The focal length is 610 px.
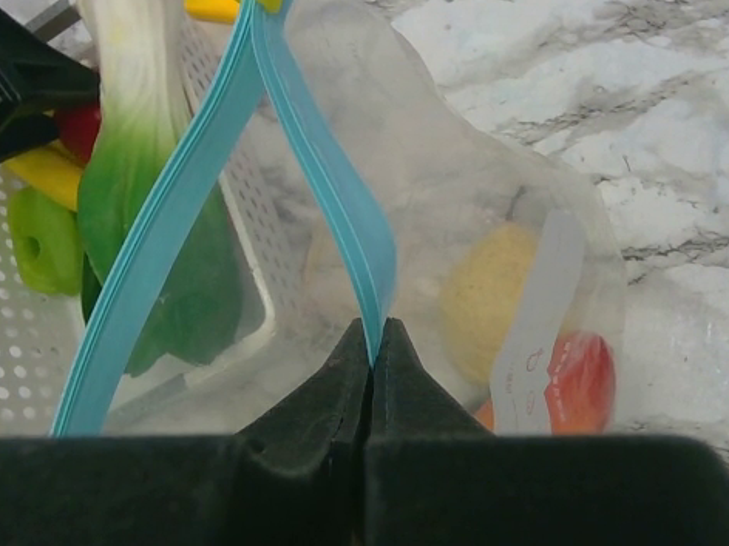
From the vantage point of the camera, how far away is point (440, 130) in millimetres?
401

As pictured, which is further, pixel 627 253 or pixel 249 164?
pixel 249 164

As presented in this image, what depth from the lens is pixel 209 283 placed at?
32.3cm

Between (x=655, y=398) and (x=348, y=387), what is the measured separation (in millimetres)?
286

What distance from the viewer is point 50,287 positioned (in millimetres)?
449

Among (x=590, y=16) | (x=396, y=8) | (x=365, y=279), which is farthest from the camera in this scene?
(x=396, y=8)

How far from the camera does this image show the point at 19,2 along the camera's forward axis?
574 mm

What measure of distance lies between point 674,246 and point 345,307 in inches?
8.05

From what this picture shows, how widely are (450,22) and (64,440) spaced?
42.6cm

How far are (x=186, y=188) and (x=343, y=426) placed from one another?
0.092 metres

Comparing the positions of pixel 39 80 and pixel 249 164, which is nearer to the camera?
pixel 39 80

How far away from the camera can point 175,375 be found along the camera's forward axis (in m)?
0.346

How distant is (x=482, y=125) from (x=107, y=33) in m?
0.230

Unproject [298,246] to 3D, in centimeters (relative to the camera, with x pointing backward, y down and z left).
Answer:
(-42.4, -1.9, 4.5)

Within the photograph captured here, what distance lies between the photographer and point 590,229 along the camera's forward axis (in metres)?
0.356

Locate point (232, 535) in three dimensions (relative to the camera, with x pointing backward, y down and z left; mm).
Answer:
(-37, 16, 8)

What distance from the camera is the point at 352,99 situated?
42.9 centimetres

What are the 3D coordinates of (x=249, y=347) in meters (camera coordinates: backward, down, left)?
(-0.329, 0.040, 0.061)

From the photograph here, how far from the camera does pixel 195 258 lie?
32.3 centimetres

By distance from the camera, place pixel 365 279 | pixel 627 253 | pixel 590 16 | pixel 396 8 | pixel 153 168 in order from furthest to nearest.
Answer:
pixel 396 8 > pixel 590 16 > pixel 627 253 > pixel 153 168 > pixel 365 279

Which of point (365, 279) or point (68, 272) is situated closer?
point (365, 279)

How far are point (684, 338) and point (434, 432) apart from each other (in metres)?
0.301

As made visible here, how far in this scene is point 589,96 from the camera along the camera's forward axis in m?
0.369
